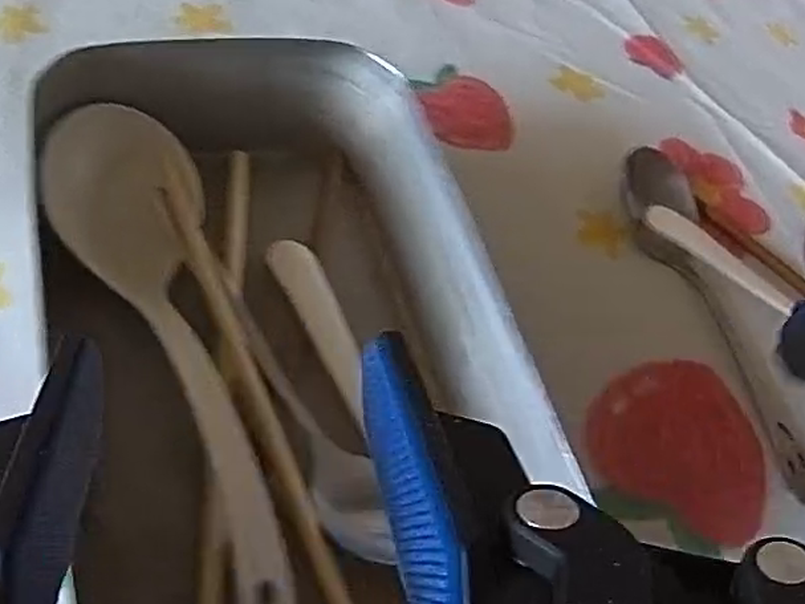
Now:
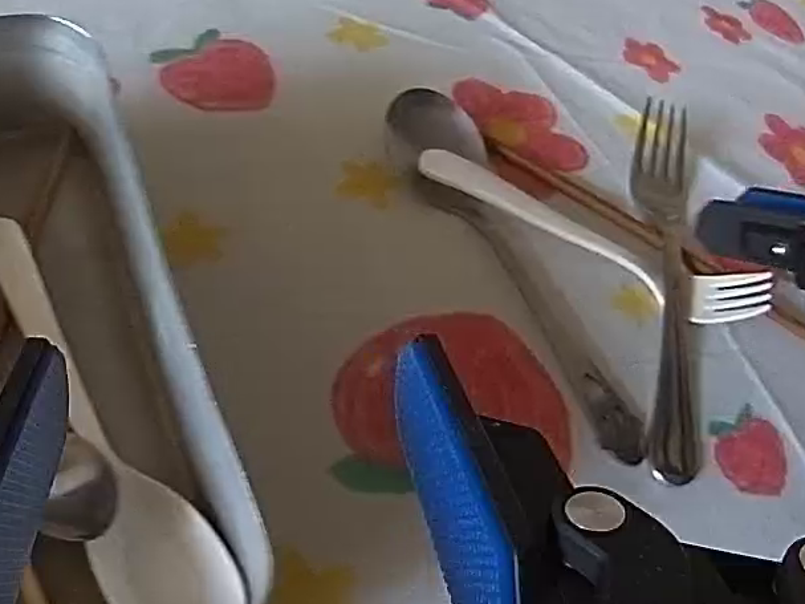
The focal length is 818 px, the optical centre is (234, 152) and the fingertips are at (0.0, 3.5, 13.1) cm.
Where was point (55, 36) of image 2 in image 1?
[352, 65]
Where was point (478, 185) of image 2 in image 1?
[694, 242]
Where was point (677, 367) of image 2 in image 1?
out of view
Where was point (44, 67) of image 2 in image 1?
[332, 93]
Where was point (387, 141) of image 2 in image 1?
[623, 194]
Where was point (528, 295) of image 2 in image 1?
[734, 348]
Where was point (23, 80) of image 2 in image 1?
[307, 103]
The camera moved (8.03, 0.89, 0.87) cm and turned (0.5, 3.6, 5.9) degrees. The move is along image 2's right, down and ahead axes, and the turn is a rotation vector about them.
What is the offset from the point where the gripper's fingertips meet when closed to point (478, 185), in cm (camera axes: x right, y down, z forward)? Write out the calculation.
Match in image 1: (694, 242)
Lens distortion: too large to triangulate
Depth by eye ≈ 29.3 cm
Right of the camera ≈ 9.0 cm
Down from the camera ≈ 1.2 cm
From the fingertips = (right, down, depth) - fingertips = (9.0, 1.2, 29.3) - (0.0, 3.5, 13.1) = (9.0, -2.3, 16.2) cm
Between the fingers? no
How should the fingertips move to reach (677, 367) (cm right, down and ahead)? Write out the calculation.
Match in image 1: out of view, so can't triangulate
Depth by eye ≈ 25.3 cm
Right of the camera ≈ 15.7 cm
Down from the camera ≈ 7.7 cm
From the fingertips = (right, down, depth) - fingertips = (15.7, 7.7, 25.3) - (0.0, 3.5, 13.1) = (15.7, 4.2, 12.2) cm
Between the fingers? no
